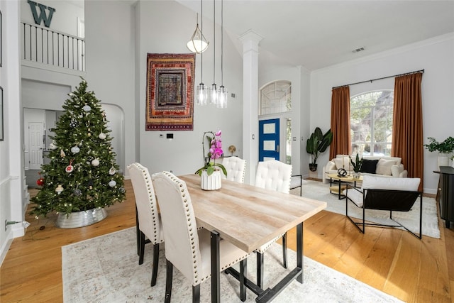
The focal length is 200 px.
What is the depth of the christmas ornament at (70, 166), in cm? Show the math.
Edge pixels: (72, 160), (65, 171)
Physical size ≈ 16.8 cm
Apparent size = √((72 − 65)² + (171 − 160)²) = 13 px
Distance from the camera = focal length × physical size ÷ apparent size = 200 × 16.8 ÷ 13 = 258.5 cm
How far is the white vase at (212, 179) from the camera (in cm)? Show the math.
Edge pixels: (200, 180), (221, 180)
Physical size ≈ 19.7 cm
Apparent size = 221 − 200 = 21 px
Distance from the camera = focal length × physical size ÷ apparent size = 200 × 19.7 ÷ 21 = 187.6 cm
